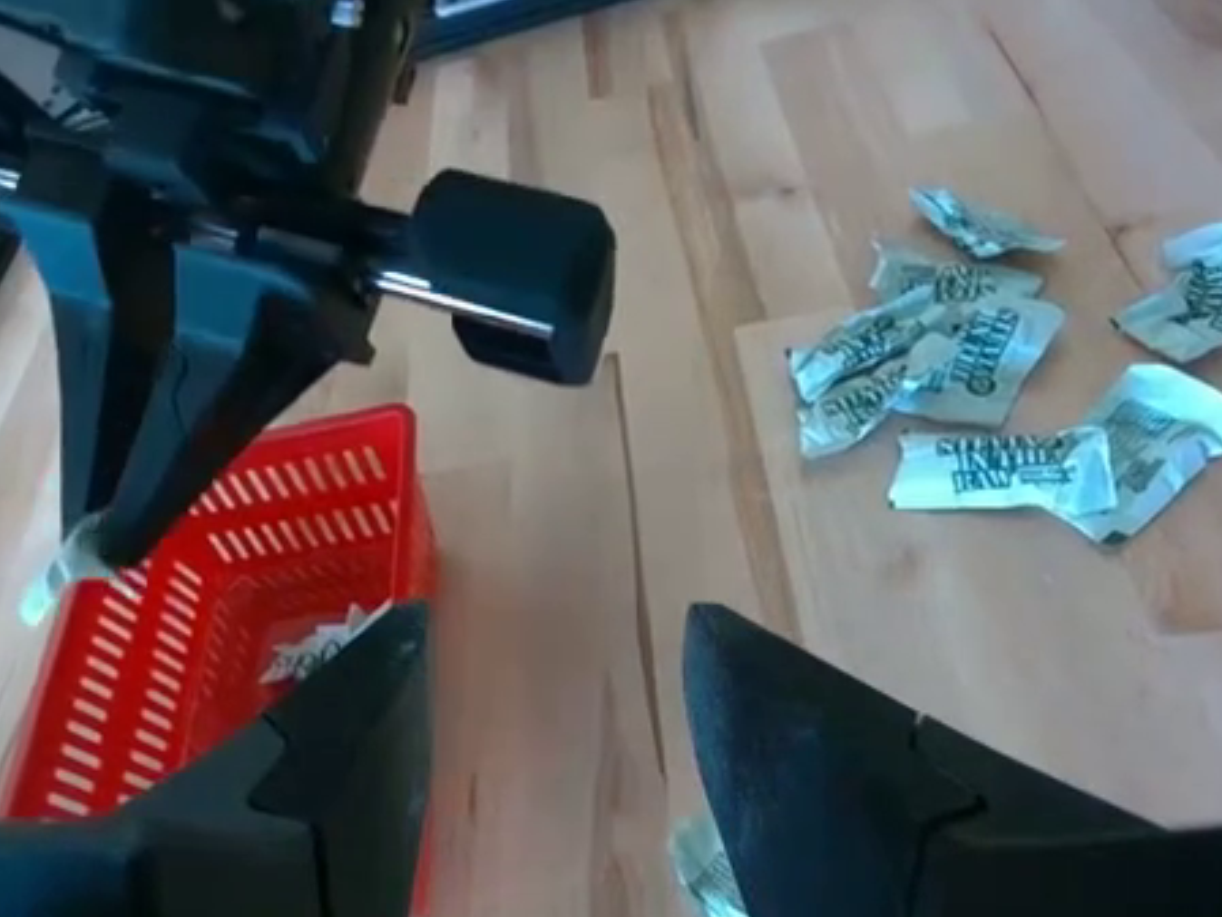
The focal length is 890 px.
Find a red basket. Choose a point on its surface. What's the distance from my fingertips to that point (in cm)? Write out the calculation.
Where the fingertips would meet: pixel (562, 641), depth ≈ 11.0 cm
Red basket: pixel (300, 542), depth ≈ 31.8 cm
Ahead = object depth − fingertip depth = 31.8 − 11.0 = 20.8 cm
Right of the fingertips ≈ -7.5 cm
Down from the fingertips ≈ 0.1 cm
Distance = √(ahead² + right² + down²) = √(20.8² + (-7.5)² + 0.1²) = 22.1 cm
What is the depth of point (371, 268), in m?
0.184
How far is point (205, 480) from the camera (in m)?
0.203
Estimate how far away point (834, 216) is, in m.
0.352
